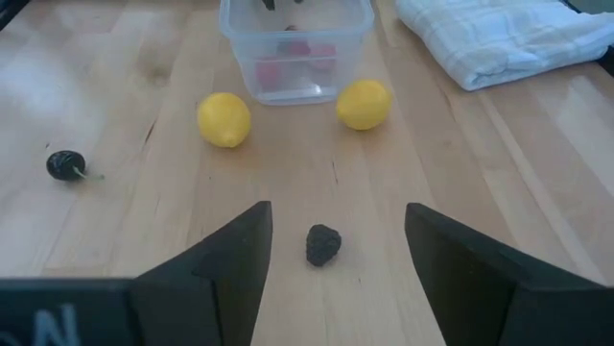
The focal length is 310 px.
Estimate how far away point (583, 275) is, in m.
0.21
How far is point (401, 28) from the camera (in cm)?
39.2
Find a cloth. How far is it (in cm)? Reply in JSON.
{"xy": [499, 37], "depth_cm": 31.4}
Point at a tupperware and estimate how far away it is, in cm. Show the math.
Location: (295, 43)
Edge pixels: (233, 52), (361, 52)
Span in pixels = 361 - 233 = 128 px
Physical span ≈ 10.2 cm
Distance from the camera = focal length × physical span / span in pixels = 310 × 10.2 / 128 = 24.7 cm
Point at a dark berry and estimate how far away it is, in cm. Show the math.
Location: (323, 244)
Edge pixels: (312, 265), (329, 227)
Span in pixels = √((329 - 312)² + (265 - 227)²) = 42 px
Physical span ≈ 2.7 cm
Distance from the camera = focal length × physical span / span in pixels = 310 × 2.7 / 42 = 19.9 cm
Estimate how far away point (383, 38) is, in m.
0.38
